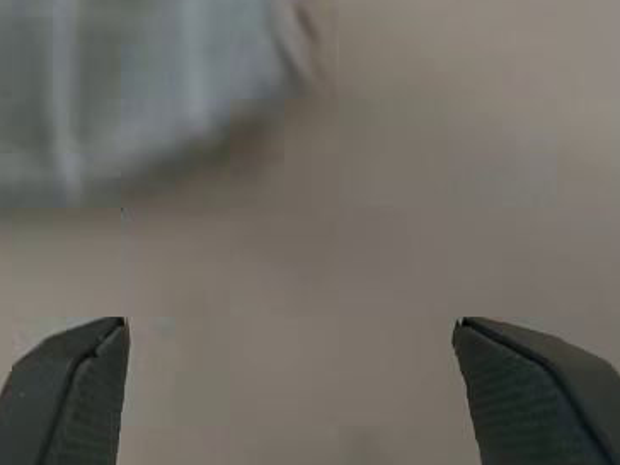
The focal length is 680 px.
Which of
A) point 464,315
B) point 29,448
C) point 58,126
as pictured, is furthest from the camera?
point 58,126

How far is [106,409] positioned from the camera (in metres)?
0.077

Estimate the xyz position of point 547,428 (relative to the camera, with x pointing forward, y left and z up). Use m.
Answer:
(0.075, -0.026, -0.021)

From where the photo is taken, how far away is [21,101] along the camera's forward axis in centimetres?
18.0

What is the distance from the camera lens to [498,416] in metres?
0.086

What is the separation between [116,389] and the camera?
79mm

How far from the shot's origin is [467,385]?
9.2 cm

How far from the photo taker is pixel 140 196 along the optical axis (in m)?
0.153

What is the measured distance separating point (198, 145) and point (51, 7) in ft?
0.291

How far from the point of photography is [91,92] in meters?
0.180

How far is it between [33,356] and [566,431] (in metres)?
0.059

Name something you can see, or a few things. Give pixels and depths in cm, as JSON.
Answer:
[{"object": "pouch", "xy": [53, 43], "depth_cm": 19.7}]

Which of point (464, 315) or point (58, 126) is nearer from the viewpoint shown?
point (464, 315)

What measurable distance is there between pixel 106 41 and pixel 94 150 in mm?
47

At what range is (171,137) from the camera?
16.6 centimetres

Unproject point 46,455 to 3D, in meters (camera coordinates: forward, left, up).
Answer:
(0.060, 0.025, -0.021)

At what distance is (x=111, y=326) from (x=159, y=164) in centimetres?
8.3

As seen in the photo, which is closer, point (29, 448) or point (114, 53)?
point (29, 448)
